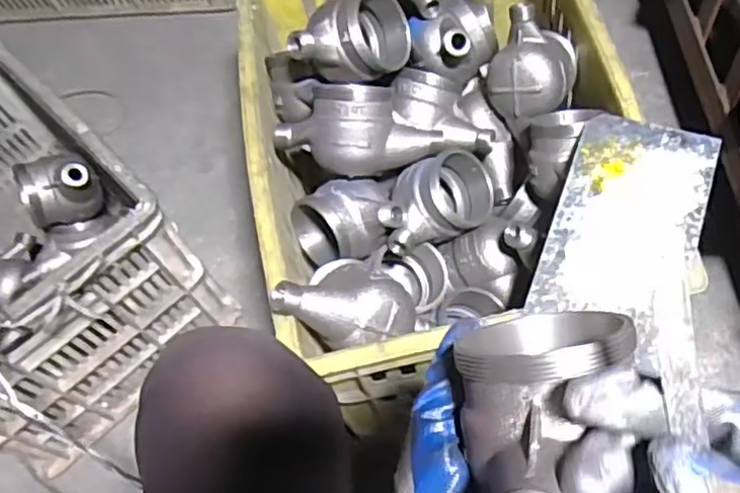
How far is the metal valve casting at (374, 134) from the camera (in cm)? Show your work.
Edge pixels: (273, 132), (489, 132)
Real span ≈ 21.1 cm
Apparent span = 489 − 273 = 216 px
Focal length ≈ 670 px
Distance = focal length × real span / apparent span = 670 × 21.1 / 216 = 65.4 cm
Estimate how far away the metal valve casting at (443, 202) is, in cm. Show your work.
Edge pixels: (380, 220), (491, 178)
Real span ≈ 11.9 cm
Apparent span = √((491 − 380)² + (220 − 178)²) = 119 px
Distance = focal length × real span / apparent span = 670 × 11.9 / 119 = 67.0 cm
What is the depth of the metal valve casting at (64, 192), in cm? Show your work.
Edge pixels: (21, 202), (100, 179)
Real span ≈ 9.7 cm
Apparent span = √((100 − 21)² + (202 − 179)²) = 82 px
Distance = focal length × real span / apparent span = 670 × 9.7 / 82 = 79.3 cm
